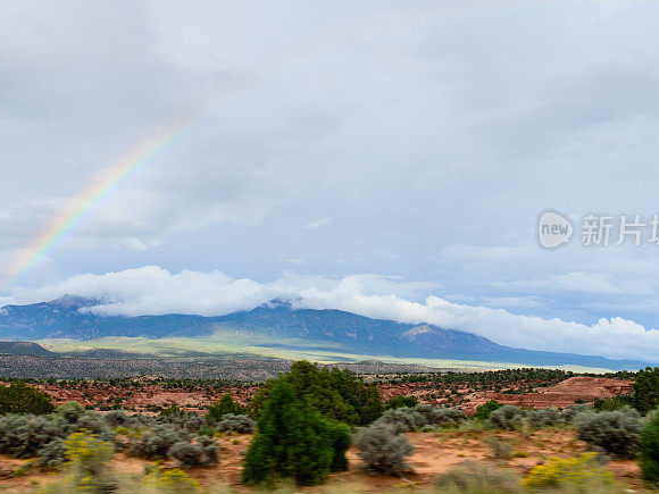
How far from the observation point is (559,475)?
11.1 metres

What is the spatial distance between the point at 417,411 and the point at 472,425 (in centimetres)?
406

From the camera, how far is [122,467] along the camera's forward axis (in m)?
16.6

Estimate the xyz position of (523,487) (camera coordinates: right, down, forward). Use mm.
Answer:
(4054, 5053, 11259)

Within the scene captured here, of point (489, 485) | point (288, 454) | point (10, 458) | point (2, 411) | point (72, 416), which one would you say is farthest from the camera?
point (2, 411)

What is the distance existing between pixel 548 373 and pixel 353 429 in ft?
227

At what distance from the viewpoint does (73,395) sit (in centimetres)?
6335

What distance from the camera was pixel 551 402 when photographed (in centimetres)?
4849

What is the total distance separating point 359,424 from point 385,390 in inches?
1744

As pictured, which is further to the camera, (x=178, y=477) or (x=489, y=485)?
(x=178, y=477)

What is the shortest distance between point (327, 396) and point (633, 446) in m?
12.4

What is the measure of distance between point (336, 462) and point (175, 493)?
570cm

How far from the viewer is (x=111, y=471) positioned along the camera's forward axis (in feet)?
41.0

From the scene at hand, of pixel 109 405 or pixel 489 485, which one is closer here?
pixel 489 485

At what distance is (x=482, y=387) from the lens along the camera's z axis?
63.3 m

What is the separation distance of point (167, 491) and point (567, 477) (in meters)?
8.14

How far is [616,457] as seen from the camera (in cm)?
1683

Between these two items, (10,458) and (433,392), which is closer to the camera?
(10,458)

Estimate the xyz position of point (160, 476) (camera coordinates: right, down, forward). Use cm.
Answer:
(-438, 599, 1412)

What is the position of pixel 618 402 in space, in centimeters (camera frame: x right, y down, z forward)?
(1617, 875, 2989)

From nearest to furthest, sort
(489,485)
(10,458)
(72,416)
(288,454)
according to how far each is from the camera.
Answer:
(489,485) → (288,454) → (10,458) → (72,416)

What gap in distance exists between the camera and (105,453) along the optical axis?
491 inches

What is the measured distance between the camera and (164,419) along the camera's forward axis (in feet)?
93.3
